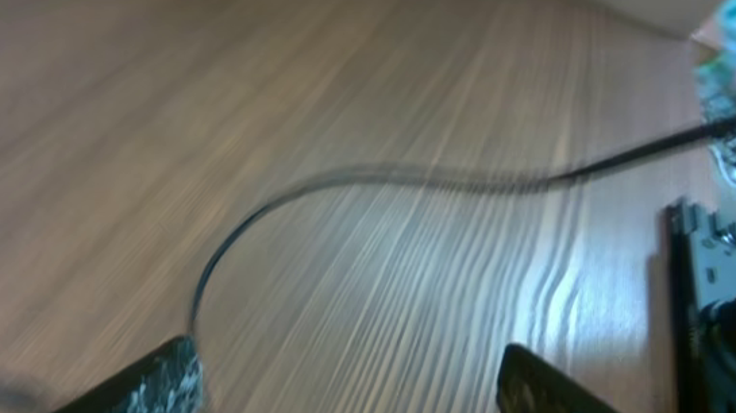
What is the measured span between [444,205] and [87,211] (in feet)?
0.867

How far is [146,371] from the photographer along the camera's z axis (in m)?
0.073

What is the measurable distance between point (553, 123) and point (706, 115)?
24.5 cm

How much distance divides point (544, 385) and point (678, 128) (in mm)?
568

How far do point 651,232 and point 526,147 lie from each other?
0.137 m

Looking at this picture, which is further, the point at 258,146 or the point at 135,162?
the point at 258,146

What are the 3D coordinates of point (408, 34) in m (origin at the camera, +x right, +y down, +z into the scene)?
(0.045, -0.194, 0.495)

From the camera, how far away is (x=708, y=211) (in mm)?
410

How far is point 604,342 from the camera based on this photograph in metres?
0.329

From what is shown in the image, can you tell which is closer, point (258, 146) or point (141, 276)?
point (141, 276)

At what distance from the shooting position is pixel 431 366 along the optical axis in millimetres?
286

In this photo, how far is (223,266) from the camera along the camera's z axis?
0.948 feet

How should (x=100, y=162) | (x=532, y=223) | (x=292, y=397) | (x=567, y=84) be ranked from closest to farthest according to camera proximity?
(x=292, y=397)
(x=100, y=162)
(x=532, y=223)
(x=567, y=84)

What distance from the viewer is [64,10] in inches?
15.28

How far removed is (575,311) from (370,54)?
12.18 inches

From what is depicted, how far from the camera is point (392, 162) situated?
1.239 ft

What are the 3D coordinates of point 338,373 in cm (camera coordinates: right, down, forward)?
(-1.8, 10.3, 26.9)

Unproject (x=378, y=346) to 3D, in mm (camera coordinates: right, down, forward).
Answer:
(7, 91, 284)

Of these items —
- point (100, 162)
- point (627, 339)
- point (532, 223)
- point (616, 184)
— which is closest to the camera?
point (100, 162)

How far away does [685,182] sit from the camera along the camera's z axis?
18.27 inches

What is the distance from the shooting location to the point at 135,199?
30.0cm

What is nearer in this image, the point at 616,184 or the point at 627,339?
the point at 627,339

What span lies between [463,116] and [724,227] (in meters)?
0.250
